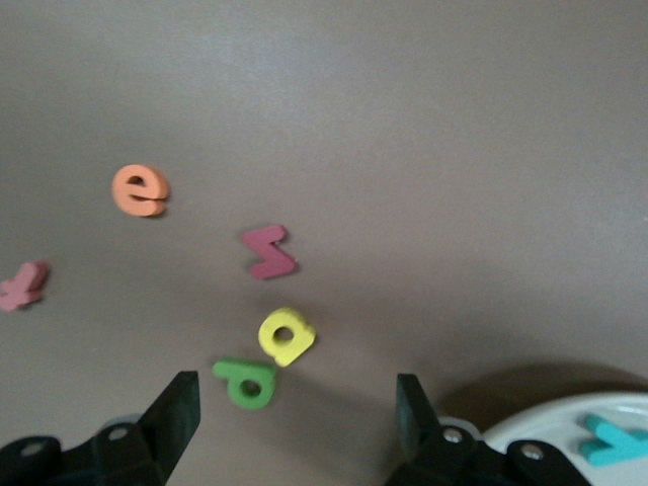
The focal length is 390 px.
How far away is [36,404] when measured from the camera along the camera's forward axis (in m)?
0.231

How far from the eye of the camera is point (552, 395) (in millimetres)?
198

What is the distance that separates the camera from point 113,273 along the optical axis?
8.43 inches

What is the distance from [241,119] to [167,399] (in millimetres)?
132

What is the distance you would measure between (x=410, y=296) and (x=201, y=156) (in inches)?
5.04

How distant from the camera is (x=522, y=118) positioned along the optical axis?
7.16 inches

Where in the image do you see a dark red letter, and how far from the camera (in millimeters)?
(268, 252), 195 millimeters

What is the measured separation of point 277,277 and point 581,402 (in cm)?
15.8

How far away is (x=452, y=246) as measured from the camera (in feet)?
0.635

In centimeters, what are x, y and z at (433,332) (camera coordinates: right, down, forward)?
(5.5, 4.5, 20.0)

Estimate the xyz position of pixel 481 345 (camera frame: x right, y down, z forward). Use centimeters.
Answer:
(7.9, 5.1, 19.8)

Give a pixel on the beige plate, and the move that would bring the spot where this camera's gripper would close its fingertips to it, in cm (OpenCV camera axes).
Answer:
(547, 426), offset (12.1, 3.2, 3.1)

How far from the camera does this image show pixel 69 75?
0.201 metres

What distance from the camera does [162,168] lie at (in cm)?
20.3

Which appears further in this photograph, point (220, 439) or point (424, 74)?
point (220, 439)

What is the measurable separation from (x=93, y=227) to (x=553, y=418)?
257mm

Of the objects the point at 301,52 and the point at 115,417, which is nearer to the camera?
the point at 301,52

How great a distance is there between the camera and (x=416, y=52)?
0.183 meters

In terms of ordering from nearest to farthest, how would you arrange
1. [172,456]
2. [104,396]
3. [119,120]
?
[172,456] < [119,120] < [104,396]
